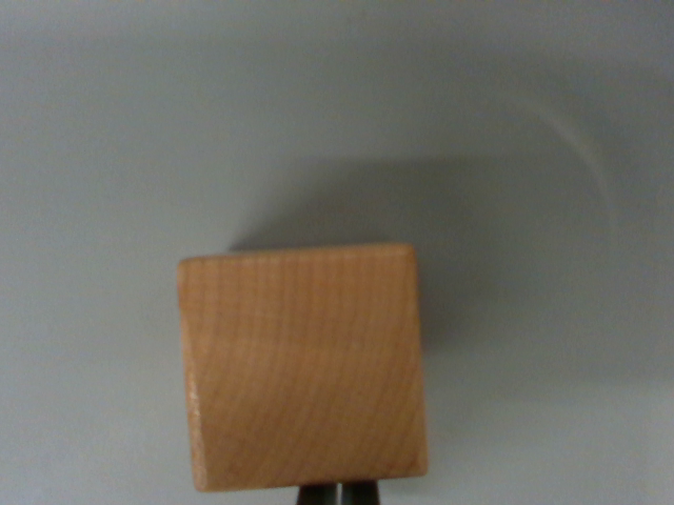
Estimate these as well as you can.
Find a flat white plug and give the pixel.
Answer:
Not in this picture
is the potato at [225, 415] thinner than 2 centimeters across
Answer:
Can't see any potato
